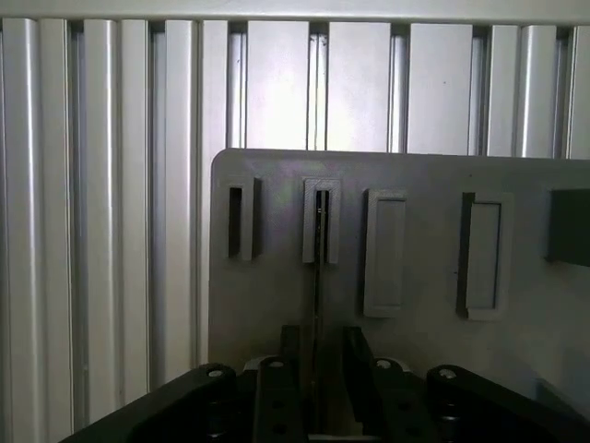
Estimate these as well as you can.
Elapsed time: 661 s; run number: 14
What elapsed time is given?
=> 661 s
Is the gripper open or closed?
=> Open
how far is it the spot @ column 315, row 276 to the grey holder @ column 423, row 175
Report lengths in millimeters.
=> about 69 mm
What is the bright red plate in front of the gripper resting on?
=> The plate is grey, not red; it's on a ridged metal surface
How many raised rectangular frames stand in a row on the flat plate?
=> Four
